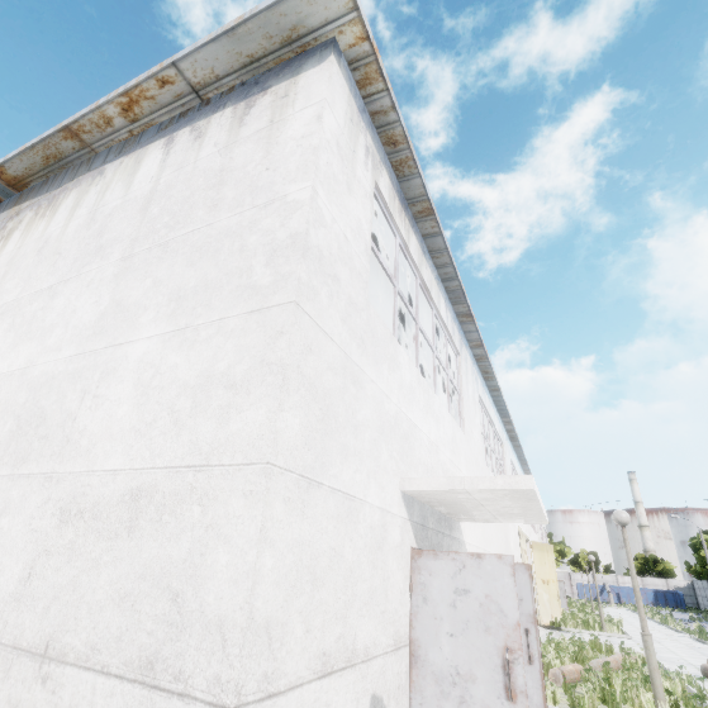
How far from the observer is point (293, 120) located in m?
4.73

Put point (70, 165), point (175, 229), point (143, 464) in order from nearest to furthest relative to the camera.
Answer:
point (143, 464) < point (175, 229) < point (70, 165)

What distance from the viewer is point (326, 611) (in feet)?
9.98

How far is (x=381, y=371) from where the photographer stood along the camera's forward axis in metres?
4.95

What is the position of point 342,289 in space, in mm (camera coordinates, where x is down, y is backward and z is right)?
(-666, -4257, -122)

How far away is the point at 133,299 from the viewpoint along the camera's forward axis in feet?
14.8

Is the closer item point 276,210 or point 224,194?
point 276,210

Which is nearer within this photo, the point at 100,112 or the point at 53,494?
the point at 53,494

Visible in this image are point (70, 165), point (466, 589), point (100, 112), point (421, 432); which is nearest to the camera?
point (466, 589)

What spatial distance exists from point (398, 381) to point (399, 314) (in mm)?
5626

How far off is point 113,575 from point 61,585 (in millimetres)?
578

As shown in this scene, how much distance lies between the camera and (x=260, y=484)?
105 inches

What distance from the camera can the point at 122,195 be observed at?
19.8 feet

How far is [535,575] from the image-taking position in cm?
2170

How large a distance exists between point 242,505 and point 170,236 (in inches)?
139

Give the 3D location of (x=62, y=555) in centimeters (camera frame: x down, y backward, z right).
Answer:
(164, -317, -236)

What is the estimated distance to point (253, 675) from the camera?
7.43 ft

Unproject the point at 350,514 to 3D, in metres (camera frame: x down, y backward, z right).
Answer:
(1.47, -3.64, -0.04)

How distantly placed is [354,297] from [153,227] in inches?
109

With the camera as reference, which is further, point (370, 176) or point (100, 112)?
point (100, 112)

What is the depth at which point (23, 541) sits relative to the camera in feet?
11.3

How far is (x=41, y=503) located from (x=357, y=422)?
302cm

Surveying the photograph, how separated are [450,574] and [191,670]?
3.19 metres
